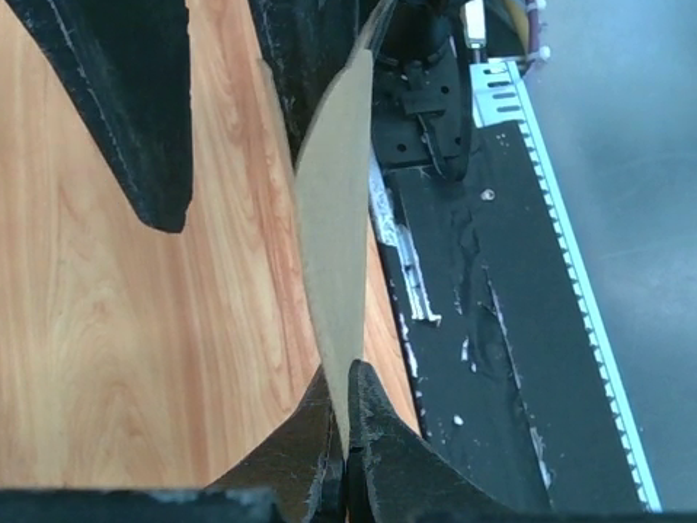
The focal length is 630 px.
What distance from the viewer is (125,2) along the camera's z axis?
0.126 m

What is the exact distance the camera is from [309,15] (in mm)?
106

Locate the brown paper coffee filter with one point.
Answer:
(335, 225)

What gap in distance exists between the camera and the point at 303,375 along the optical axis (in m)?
0.366

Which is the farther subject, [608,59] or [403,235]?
[608,59]

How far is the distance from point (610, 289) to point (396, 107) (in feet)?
0.607

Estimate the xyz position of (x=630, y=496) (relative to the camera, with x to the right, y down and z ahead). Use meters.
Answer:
(0.165, 0.137, 0.357)

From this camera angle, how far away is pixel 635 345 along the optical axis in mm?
395

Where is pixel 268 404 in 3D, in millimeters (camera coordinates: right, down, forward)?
(-46, 82, 358)

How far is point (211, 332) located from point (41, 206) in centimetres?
13.1

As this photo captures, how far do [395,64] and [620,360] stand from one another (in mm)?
244

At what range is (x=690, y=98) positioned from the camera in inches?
18.60

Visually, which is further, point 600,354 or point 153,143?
point 600,354

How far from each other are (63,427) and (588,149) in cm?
38.1

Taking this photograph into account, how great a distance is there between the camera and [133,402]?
34.9 centimetres

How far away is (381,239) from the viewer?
0.404 metres

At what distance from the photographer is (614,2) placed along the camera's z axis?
497mm

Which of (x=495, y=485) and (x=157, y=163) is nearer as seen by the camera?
(x=157, y=163)
